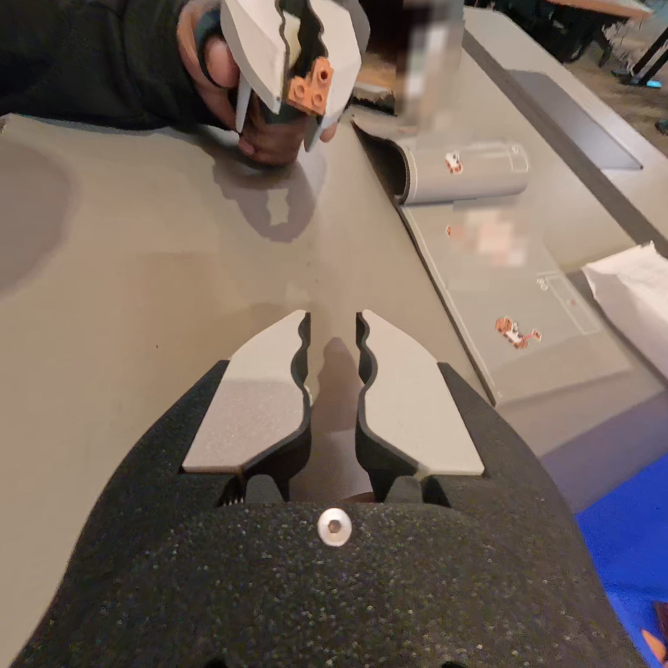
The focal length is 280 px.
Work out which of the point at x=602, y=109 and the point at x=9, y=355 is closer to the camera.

point at x=9, y=355

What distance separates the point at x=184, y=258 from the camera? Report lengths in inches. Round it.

8

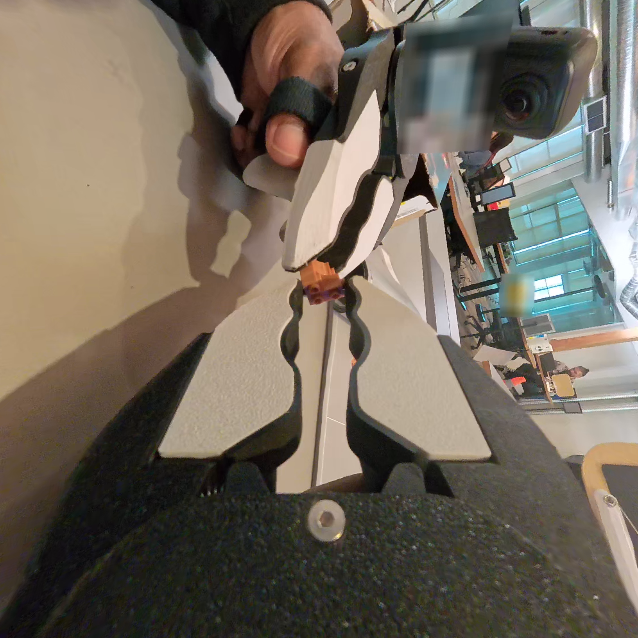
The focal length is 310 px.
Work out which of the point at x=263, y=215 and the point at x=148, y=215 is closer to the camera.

point at x=148, y=215

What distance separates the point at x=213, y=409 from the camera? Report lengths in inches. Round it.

3

